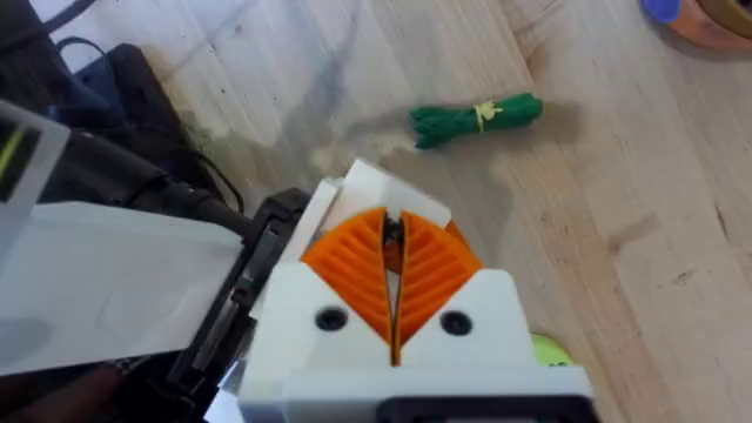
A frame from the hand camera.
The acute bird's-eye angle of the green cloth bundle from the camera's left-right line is 11°.
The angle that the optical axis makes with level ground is 76°.
